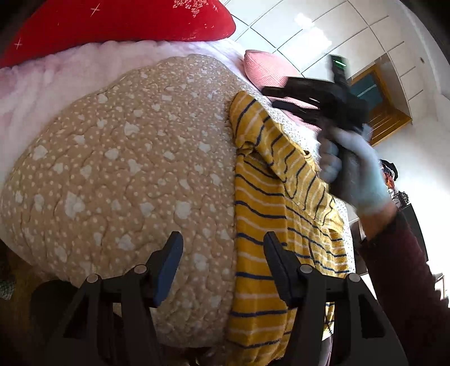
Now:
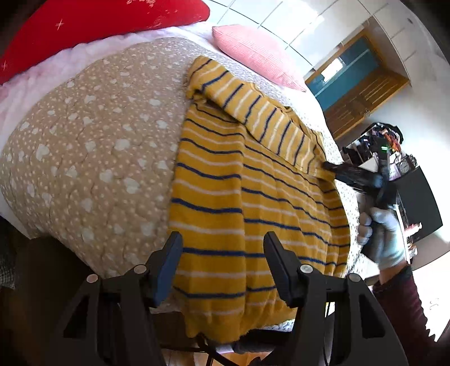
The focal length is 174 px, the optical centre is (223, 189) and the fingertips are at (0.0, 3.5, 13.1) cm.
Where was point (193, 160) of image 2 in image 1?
[250, 227]
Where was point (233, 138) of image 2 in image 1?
[277, 199]
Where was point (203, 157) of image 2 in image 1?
[256, 222]
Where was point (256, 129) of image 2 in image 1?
[291, 186]
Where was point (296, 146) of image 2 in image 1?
[318, 200]
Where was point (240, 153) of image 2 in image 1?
[285, 218]
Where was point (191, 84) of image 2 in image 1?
[242, 132]
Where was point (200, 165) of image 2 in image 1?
[255, 233]
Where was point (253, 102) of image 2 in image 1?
[288, 154]
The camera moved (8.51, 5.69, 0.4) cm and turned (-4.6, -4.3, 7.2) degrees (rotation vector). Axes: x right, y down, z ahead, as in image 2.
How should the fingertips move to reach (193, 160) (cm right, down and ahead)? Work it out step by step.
Match in image 1: (250, 227)
Lens distortion: small
With the camera's turn undone = (250, 227) rotated by (4.6, 4.3, -7.2) degrees = (267, 209)
Shift in x = 267 − 193 = 74 px
Pixels from centre = 267 − 223 = 44 px
Depth = (focal length × move right − pixels from centre × move ahead) ÷ shift = (174 × 8.51 − 44 × 0.4) ÷ 74 = (1480.74 − 17.6) ÷ 74 = 1463.14 ÷ 74 = 19.8 cm
Right of the camera = (x − centre x) × depth ÷ focal length = (193 − 223) × 19.8 ÷ 174 = -3.4 cm
Down from the camera = (y − centre y) × depth ÷ focal length = (160 − 189) × 19.8 ÷ 174 = -3.3 cm
Offset = (right, down, depth) − fingertips = (-3.4, -3.3, 19.8) − (0.0, 3.5, 13.1) = (-3.4, -6.8, 6.7) cm
Would closing now pinch that exact spot? no
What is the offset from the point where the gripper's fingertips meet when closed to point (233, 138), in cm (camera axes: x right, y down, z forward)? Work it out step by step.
Match in image 1: (277, 199)
Lens distortion: small
With the camera's turn undone = (277, 199) rotated by (4.6, 4.3, -7.2) degrees = (292, 177)
Shift in x = 292 − 233 = 59 px
Pixels from centre = 292 − 223 = 69 px
Depth = (focal length × move right − pixels from centre × move ahead) ÷ shift = (174 × 8.51 − 69 × 0.4) ÷ 59 = (1480.74 − 27.6) ÷ 59 = 1453.14 ÷ 59 = 24.6 cm
Right of the camera ≈ 1.4 cm
Down from the camera ≈ -7.5 cm
Offset = (right, down, depth) − fingertips = (1.4, -7.5, 24.6) − (0.0, 3.5, 13.1) = (1.4, -11.0, 11.5) cm
Would closing now pinch that exact spot? no
